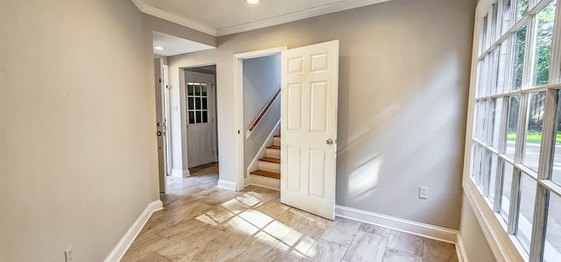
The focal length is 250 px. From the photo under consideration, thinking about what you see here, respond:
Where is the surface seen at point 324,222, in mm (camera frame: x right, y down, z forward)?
(478, 984, 2746)

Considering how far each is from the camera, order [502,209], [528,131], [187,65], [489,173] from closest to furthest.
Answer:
[528,131] → [502,209] → [489,173] → [187,65]

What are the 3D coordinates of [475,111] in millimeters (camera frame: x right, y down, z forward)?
(1542, -153, 2012)

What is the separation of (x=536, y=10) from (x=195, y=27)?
325 cm

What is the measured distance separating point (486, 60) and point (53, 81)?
109 inches

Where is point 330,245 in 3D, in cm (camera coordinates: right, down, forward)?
(45, 103, 229)

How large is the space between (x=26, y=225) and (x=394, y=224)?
9.12 feet

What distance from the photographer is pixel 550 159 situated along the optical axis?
887 mm

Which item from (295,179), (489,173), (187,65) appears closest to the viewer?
(489,173)

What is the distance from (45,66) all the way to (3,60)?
0.26 metres

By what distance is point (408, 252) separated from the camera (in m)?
2.18

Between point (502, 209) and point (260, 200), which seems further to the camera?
point (260, 200)

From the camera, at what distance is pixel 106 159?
1949mm

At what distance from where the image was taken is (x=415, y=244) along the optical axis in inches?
91.2

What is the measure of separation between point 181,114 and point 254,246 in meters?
2.93

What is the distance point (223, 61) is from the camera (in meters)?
3.65

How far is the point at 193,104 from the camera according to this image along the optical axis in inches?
194

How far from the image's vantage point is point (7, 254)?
3.53ft

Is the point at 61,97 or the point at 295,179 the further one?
the point at 295,179

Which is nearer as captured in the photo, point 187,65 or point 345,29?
point 345,29

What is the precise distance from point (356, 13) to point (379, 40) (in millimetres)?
383

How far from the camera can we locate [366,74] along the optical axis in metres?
2.61

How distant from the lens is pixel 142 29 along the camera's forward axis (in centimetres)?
271
